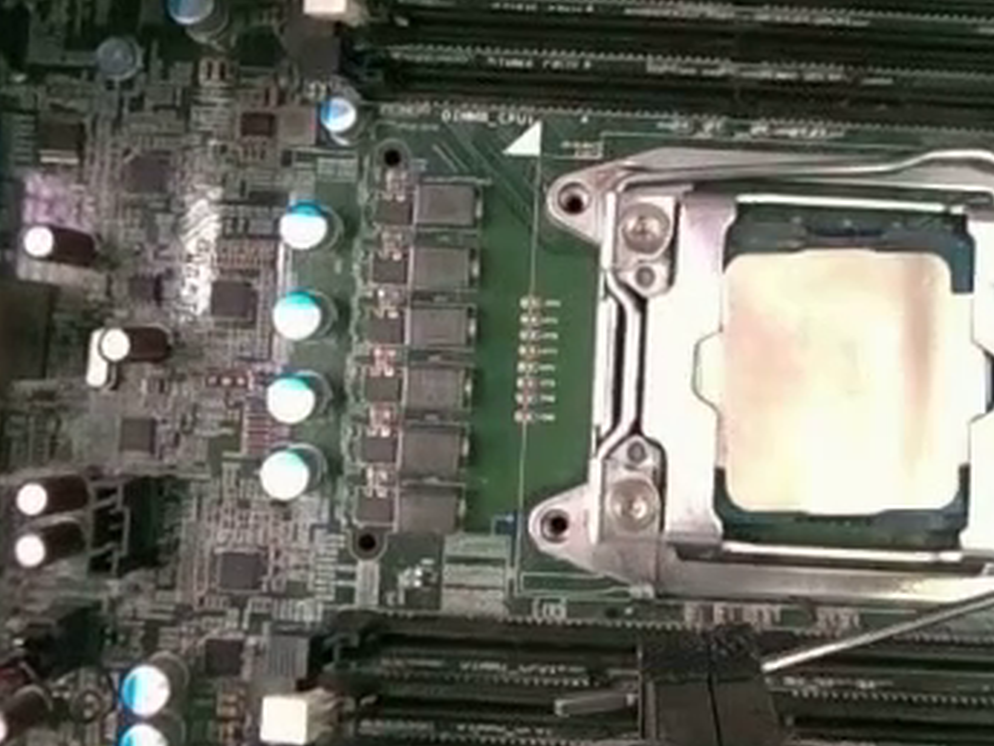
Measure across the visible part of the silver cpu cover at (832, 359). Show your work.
Actual size ~ 7.4 cm
Edges: (828, 596), (836, 157)
Apparent size = sqrt((836 - 828)**2 + (596 - 157)**2) = 439 px
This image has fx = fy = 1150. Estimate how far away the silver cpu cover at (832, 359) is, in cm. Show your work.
Distance = focal length * actual size / apparent size = 1150 * 7.4 / 439 = 19.4 cm
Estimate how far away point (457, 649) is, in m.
0.191
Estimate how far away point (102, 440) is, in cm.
19.6
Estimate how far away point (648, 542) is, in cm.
19.3
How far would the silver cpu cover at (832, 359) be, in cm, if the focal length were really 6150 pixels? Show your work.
Distance = focal length * actual size / apparent size = 6150 * 7.4 / 439 = 103.7 cm
